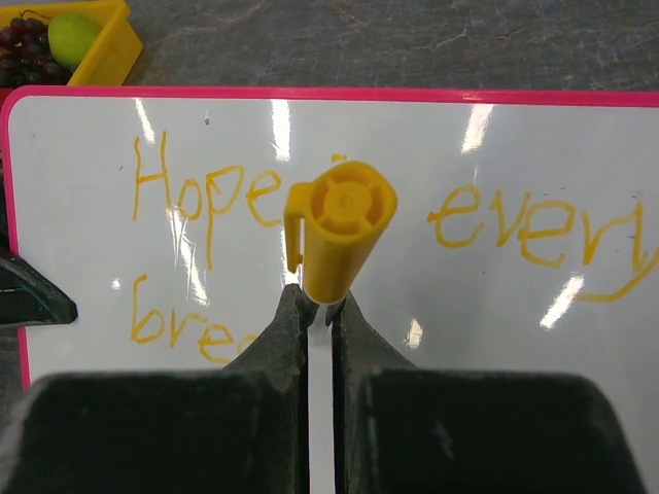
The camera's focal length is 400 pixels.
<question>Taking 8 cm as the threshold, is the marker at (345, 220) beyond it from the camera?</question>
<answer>no</answer>
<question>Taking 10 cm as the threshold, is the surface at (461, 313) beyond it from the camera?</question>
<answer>yes</answer>
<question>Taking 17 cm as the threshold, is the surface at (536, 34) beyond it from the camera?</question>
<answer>yes</answer>
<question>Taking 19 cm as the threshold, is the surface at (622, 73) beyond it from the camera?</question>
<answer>yes</answer>
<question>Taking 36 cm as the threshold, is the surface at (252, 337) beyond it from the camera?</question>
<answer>no</answer>
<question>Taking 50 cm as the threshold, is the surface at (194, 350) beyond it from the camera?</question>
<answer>no</answer>
